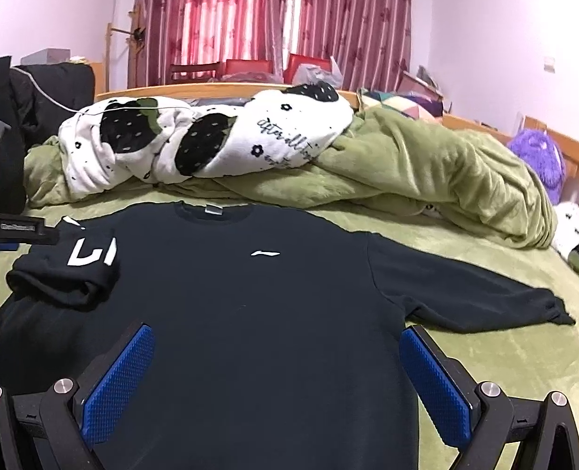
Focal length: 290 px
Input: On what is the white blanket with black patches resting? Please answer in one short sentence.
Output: The white blanket with black patches is resting on the bunched green bedding.
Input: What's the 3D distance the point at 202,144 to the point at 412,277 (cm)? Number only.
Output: 50.0
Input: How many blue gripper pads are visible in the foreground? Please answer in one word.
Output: Two
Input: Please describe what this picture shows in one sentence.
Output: A dark long-sleeved garment is spread out on a bed with a green cover, with rumpled bedding behind it and two blue-padded gripper fingers in the foreground.
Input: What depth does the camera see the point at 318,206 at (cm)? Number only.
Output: 66.3
